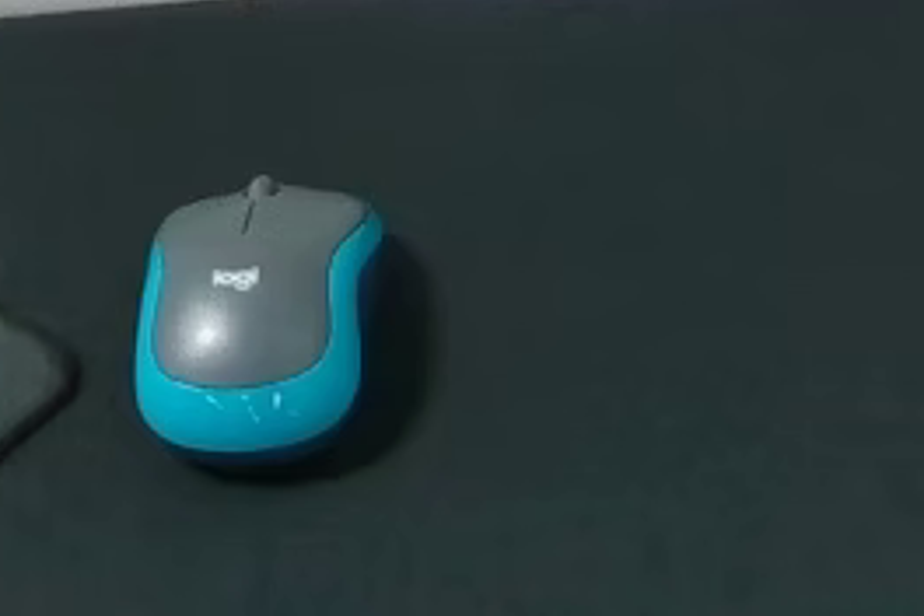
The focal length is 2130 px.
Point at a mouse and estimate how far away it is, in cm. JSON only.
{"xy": [253, 316], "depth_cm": 49.6}
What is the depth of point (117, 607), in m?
0.482
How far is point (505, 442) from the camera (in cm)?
50.9
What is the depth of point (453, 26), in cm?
63.0
